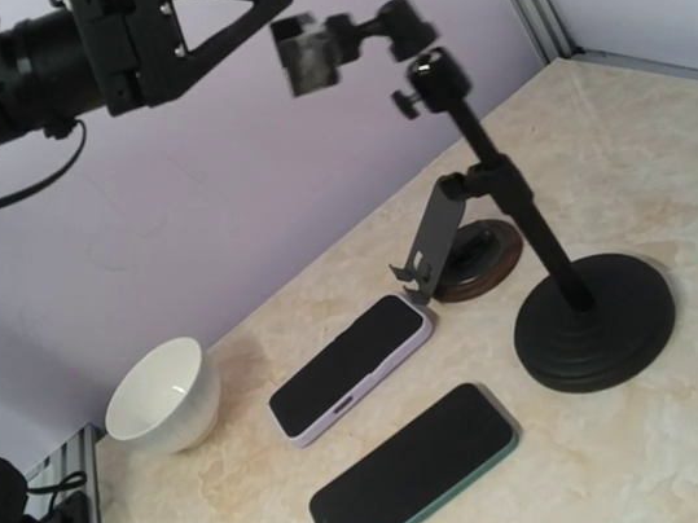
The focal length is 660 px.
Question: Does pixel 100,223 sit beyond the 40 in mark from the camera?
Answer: no

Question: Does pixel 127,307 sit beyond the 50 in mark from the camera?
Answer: no

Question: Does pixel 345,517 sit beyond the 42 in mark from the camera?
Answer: no

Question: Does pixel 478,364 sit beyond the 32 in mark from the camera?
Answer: no

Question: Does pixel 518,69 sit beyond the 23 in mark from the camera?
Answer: yes

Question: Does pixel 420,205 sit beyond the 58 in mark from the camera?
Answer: no

